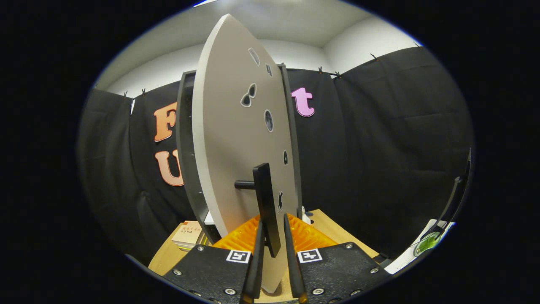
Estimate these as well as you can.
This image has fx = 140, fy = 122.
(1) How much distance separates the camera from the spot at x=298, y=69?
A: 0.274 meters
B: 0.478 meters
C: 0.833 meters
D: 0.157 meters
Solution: C
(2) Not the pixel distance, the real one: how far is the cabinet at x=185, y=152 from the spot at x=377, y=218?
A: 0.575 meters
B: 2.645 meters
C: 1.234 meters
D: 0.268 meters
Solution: C
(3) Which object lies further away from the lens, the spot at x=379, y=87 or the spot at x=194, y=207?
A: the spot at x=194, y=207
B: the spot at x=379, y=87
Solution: B
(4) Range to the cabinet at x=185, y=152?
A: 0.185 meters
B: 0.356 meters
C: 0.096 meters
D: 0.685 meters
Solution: B
